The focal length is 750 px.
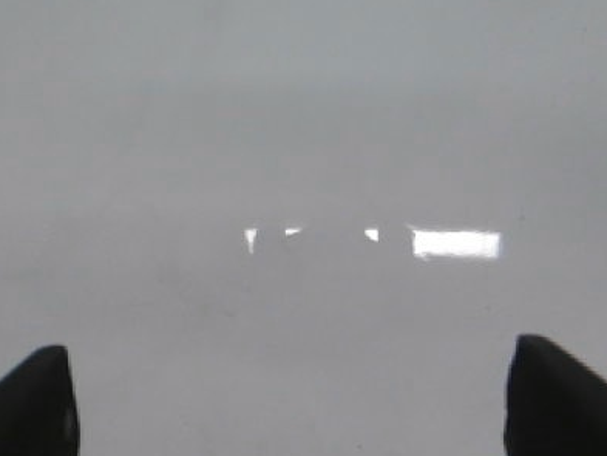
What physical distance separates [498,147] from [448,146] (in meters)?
0.020

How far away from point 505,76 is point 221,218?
0.419 feet

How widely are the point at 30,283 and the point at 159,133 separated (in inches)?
3.25

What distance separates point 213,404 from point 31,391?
228 millimetres

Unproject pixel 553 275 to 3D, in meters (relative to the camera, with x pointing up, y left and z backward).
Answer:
(-0.019, -0.101, -0.310)

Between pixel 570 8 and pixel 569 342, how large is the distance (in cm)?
13.4

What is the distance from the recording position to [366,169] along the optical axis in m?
0.305

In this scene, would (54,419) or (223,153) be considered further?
(223,153)

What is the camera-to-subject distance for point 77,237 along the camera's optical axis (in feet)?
1.023

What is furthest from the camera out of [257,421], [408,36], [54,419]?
[257,421]

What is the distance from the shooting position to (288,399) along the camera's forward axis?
0.319m

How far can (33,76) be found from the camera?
0.998ft

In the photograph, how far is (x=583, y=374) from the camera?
0.336 ft

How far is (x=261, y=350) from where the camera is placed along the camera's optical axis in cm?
31.6

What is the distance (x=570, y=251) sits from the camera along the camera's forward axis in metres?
0.308

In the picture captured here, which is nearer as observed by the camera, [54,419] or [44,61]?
[54,419]

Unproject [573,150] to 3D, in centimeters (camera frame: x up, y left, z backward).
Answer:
(3.1, -10.8, -30.3)

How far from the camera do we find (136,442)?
0.324m

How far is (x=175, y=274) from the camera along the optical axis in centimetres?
31.3

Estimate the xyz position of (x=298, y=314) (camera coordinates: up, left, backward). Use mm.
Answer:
(-36, 2, -314)

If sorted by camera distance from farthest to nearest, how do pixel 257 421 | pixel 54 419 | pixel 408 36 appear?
pixel 257 421, pixel 408 36, pixel 54 419

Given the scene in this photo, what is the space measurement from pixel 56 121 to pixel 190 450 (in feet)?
0.483
